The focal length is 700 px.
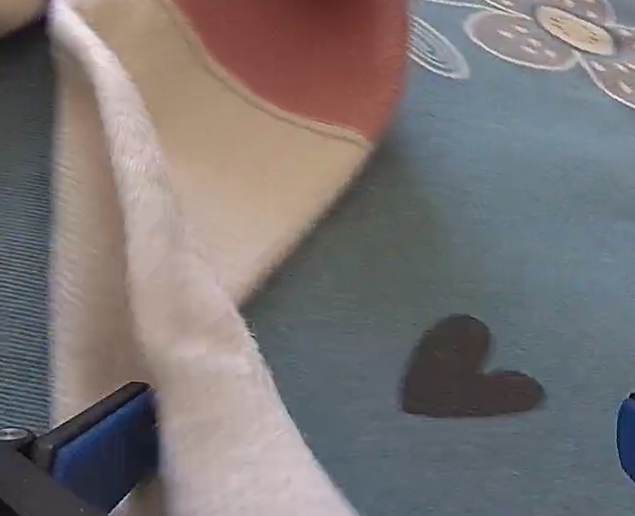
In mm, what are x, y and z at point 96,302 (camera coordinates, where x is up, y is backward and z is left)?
(-10, -150, 49)

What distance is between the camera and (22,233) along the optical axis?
18.9 centimetres

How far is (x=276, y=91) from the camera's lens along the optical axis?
0.768ft

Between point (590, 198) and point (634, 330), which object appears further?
point (590, 198)

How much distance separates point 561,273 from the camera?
225mm

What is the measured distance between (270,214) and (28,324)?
77 millimetres

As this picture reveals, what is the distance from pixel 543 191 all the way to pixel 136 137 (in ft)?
0.519

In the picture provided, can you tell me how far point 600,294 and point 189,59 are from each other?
0.160 meters

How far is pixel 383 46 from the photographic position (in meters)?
0.241

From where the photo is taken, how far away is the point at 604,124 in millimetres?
297

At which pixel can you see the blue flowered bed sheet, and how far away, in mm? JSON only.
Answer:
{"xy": [608, 224], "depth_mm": 249}

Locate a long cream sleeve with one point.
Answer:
(191, 262)

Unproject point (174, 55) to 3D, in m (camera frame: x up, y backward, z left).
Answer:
(0.067, -0.228, 0.049)

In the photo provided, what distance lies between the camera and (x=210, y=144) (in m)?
0.217

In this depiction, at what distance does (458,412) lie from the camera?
0.603 feet

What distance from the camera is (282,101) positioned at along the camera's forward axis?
0.232m

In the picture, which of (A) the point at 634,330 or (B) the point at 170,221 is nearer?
(B) the point at 170,221

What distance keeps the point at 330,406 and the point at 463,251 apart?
74 mm

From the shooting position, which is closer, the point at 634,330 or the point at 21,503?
the point at 21,503
